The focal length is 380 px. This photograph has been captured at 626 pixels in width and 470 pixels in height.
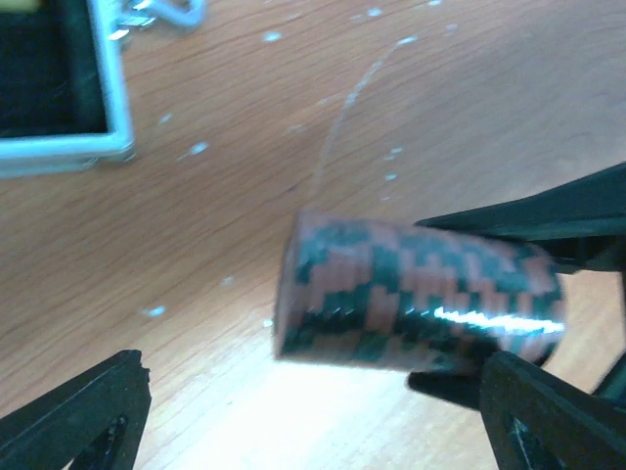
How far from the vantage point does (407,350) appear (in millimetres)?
89

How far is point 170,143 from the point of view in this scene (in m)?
0.165

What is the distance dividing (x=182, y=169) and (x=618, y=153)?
31.0 centimetres

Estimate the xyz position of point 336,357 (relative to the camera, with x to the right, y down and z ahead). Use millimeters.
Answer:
(6, 28, 88)

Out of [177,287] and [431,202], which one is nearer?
[177,287]

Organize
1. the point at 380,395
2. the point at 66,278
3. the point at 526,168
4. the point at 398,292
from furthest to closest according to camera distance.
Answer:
the point at 526,168
the point at 380,395
the point at 66,278
the point at 398,292

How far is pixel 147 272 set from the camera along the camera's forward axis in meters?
0.158

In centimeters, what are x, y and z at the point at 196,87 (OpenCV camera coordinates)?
(-5.1, -6.6, 17.0)

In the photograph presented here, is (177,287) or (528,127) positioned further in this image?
(528,127)

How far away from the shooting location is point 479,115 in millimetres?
232

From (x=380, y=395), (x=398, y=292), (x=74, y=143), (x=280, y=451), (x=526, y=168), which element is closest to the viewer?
(x=398, y=292)

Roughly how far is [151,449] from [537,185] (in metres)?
0.262

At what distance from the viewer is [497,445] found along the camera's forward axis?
8.7cm

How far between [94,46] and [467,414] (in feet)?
0.809

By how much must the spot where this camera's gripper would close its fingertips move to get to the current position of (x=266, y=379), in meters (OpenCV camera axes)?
(-0.021, 0.030, 0.079)

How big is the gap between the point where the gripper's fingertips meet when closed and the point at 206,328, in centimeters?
8.4

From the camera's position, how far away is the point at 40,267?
0.474 feet

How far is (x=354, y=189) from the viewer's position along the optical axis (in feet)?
0.646

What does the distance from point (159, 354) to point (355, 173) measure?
0.125 m

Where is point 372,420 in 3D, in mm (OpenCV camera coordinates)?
(31, 93, 192)

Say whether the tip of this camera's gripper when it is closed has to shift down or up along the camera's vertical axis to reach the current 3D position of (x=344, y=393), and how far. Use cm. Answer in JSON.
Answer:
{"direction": "down", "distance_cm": 4.2}

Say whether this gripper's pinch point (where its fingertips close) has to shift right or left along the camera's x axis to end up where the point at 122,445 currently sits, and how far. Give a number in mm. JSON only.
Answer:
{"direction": "left", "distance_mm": 42}

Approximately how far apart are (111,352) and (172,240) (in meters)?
0.050

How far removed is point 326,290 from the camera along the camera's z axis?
0.081 metres

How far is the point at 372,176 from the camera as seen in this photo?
0.660 ft

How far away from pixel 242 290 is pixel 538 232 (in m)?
0.118

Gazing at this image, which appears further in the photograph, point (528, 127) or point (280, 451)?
point (528, 127)
